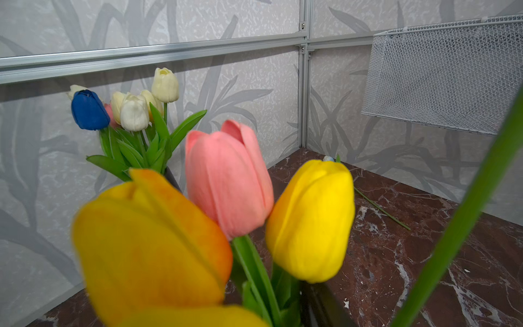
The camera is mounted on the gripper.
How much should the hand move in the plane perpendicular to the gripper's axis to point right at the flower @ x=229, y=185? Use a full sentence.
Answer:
You point straight at the flower @ x=229, y=185 after moving 11 mm left and 48 mm up.
